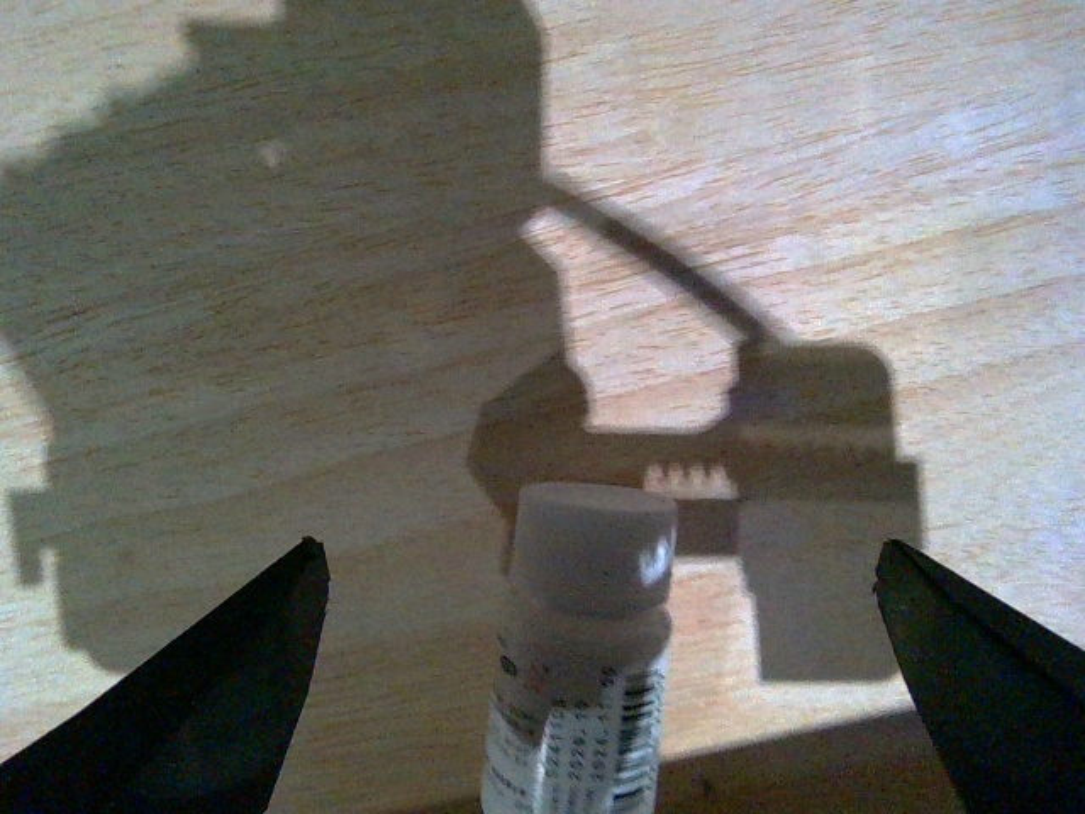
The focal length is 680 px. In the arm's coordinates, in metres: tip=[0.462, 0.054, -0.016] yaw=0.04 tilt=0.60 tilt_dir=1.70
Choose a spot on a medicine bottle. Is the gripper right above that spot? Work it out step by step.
Medicine bottle: pixel (584, 672)
Where the gripper would land: (595, 566)
Offset right in the picture ≈ -0.002 m
Offset up in the picture ≈ -0.015 m
Picture right, in the arm's axes = (cos(yaw), sin(yaw)) = (cos(0.04), sin(0.04)) = (0.999, 0.040)
Picture up, in the arm's axes = (-sin(yaw), cos(yaw)) = (-0.040, 0.999)
Move = offset right × picture right + offset up × picture up = -0.002 × (0.999, 0.040) + (-0.015) × (-0.040, 0.999) = (-0.001, -0.015) m
New position = tip + move = (0.462, 0.054) + (-0.001, -0.015) = (0.461, 0.039) m
Distance to move = √((-0.001)² + (-0.015)²) = 0.015 m
Lined up (within 0.02 m)? 0.015 < 0.02, so yes
